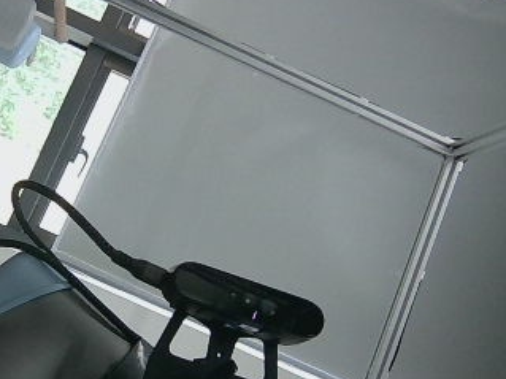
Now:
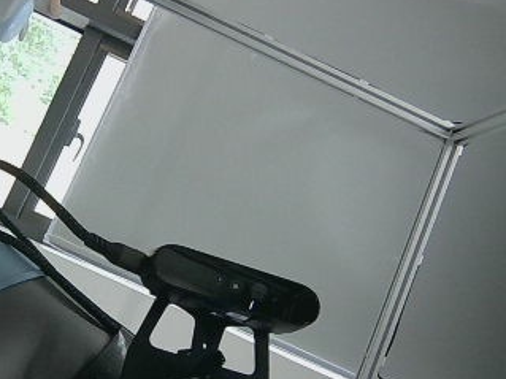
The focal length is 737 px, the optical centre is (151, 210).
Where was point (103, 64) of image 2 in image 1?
[107, 81]
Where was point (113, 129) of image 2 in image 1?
[117, 145]
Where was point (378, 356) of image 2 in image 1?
[381, 371]
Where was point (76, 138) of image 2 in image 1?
[81, 154]
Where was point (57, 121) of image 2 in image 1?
[62, 136]
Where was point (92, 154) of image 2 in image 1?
[97, 169]
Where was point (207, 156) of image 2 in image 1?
[210, 171]
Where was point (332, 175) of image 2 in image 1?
[334, 189]
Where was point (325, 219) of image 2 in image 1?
[329, 233]
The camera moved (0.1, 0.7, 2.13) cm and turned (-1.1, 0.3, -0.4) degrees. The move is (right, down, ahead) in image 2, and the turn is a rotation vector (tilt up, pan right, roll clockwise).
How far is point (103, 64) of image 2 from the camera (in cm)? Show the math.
Same point in image 1: (107, 81)
Lens distortion: small
With the camera's turn undone = (107, 81) rotated by (1.1, -0.3, 0.4) degrees = (104, 66)
Shift in y = 66 - 64 = 2 px, too small to triangulate
Estimated depth ~ 288.4 cm
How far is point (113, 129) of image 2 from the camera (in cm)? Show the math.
Same point in image 1: (117, 145)
Lens distortion: small
With the camera's turn undone = (117, 145) rotated by (1.1, -0.3, 0.4) degrees = (114, 130)
Shift in x = 114 - 113 = 1 px, too small to triangulate
Estimated depth ~ 277.8 cm
